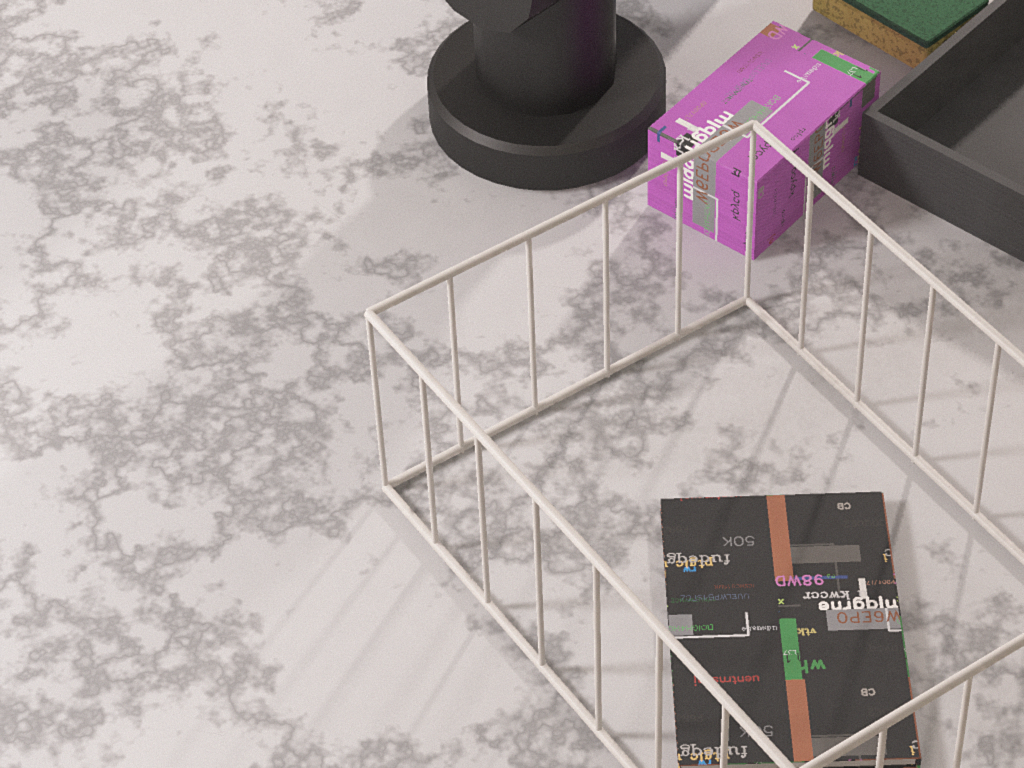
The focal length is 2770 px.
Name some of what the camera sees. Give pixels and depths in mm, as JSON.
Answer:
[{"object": "book", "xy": [786, 627], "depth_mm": 1393}]

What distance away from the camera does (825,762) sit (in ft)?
3.881

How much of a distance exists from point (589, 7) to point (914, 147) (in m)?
0.202

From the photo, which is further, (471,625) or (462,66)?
(462,66)

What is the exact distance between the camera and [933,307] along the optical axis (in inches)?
54.85

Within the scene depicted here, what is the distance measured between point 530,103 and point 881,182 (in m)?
0.211

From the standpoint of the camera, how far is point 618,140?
1619mm

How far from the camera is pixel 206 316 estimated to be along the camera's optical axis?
5.157 feet

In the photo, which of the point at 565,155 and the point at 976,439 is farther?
the point at 565,155

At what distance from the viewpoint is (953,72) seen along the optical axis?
1.657 metres

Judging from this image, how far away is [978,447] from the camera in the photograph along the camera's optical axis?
1.485 meters

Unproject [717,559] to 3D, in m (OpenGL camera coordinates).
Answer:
(0.106, -0.090, -1.425)

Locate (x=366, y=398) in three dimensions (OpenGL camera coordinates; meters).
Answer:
(-0.080, -0.008, -1.524)

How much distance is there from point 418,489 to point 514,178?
23.7 cm

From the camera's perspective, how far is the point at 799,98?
5.222ft

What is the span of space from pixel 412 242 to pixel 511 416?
155 mm

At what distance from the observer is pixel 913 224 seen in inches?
63.19
